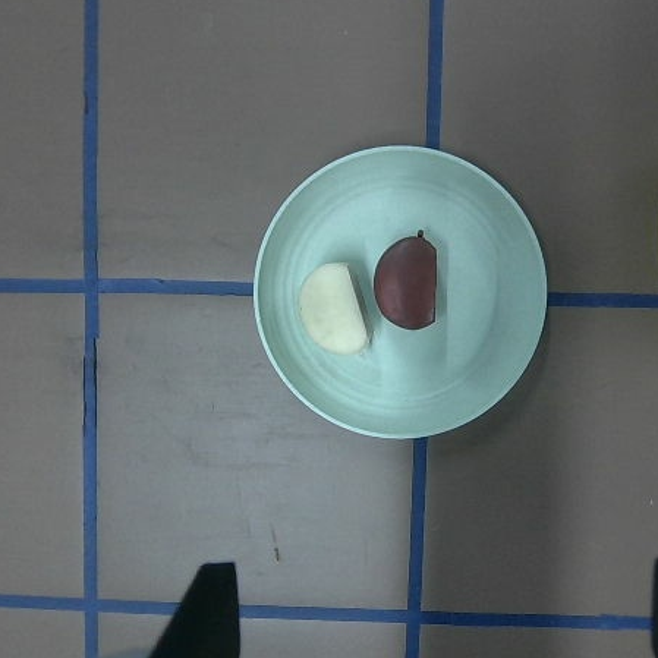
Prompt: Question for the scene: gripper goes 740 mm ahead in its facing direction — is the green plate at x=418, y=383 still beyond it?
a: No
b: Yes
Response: a: No

